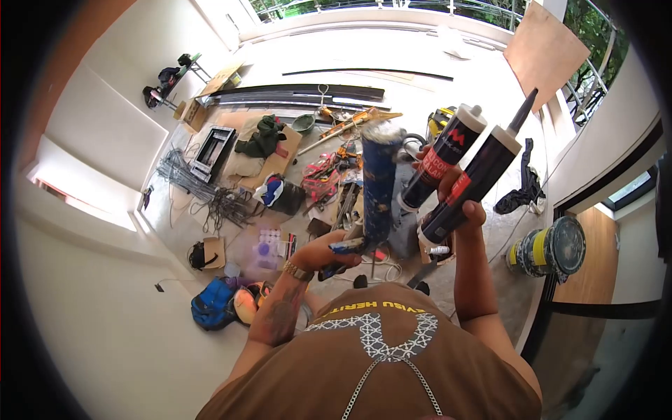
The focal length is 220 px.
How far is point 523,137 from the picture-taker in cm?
148.4

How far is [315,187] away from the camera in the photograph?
166.1 cm

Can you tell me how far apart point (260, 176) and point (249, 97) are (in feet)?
5.793

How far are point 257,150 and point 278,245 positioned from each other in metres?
0.781

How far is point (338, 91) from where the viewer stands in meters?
2.043

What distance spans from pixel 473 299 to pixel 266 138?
1.620 metres

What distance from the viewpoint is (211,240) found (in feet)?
6.137

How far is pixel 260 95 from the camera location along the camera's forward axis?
241.8 cm

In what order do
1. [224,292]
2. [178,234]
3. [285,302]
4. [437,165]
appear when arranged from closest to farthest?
[437,165] < [285,302] < [224,292] < [178,234]

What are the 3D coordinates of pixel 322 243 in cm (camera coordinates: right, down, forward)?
(-4.5, 7.0, 42.1)

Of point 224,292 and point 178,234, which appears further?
point 178,234

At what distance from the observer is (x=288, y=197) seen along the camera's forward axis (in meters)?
1.697

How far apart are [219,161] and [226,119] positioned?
809mm

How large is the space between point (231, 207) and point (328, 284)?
4.055 ft

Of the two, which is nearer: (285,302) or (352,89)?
(285,302)

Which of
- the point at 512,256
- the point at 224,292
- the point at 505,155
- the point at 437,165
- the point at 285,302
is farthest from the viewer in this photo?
the point at 224,292

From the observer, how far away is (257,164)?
1.570 meters

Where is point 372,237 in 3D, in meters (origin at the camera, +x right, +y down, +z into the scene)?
(0.052, 0.054, 0.391)

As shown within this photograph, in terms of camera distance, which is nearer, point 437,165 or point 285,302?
point 437,165

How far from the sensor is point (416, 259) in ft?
4.350

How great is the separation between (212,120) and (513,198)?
3.692 metres

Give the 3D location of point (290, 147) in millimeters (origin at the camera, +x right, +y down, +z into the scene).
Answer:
(-429, -485, 1622)

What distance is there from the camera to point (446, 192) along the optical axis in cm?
28.6
